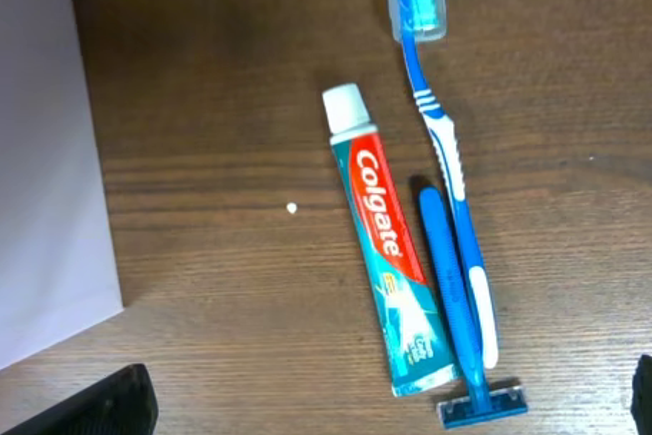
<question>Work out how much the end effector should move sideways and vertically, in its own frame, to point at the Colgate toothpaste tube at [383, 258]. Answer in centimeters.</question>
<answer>right 0.3 / down 3.0</answer>
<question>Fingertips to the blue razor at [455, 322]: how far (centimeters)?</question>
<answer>12.3</answer>
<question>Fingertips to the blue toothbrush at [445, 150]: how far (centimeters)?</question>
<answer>13.1</answer>
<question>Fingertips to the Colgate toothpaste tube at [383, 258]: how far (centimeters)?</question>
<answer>11.3</answer>
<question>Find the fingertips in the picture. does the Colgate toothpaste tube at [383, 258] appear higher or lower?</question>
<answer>higher</answer>
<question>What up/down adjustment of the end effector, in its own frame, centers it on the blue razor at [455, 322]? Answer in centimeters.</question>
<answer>down 5.9</answer>
